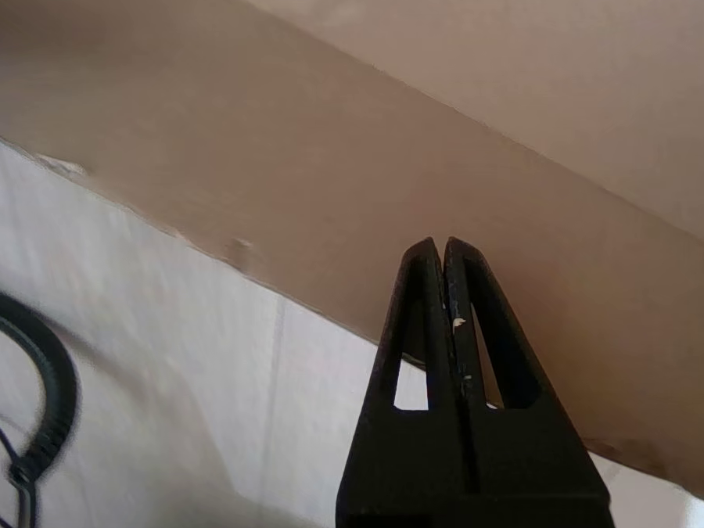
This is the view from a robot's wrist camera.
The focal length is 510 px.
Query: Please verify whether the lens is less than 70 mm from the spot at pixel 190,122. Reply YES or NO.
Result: NO
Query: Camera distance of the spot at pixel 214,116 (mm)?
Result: 180
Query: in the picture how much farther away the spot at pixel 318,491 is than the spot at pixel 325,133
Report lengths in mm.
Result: 145
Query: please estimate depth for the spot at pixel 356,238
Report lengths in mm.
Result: 161
